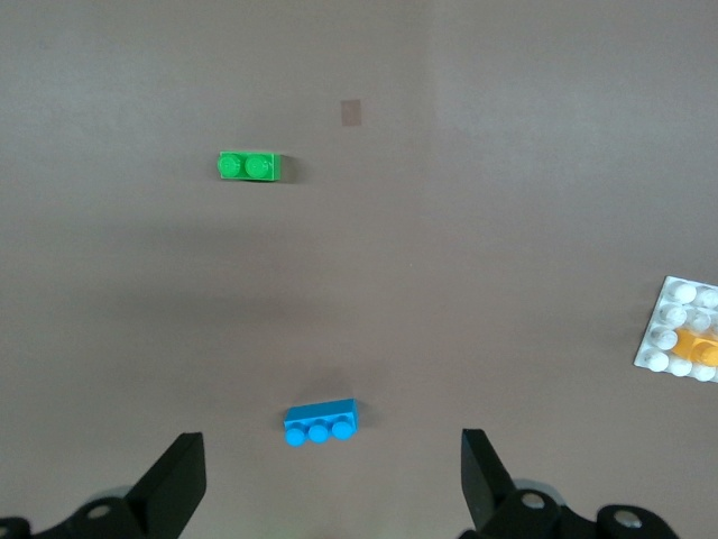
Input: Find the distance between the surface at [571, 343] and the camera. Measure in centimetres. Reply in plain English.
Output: It's 58.3 centimeters away.
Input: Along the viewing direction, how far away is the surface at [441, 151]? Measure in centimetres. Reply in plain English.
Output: Depth: 53.2 centimeters.
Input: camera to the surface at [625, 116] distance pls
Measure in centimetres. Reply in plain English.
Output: 51.4 centimeters, roughly.
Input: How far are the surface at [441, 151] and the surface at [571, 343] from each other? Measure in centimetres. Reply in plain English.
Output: About 31.0 centimeters.
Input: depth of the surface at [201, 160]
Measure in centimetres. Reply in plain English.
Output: Depth: 54.5 centimeters.
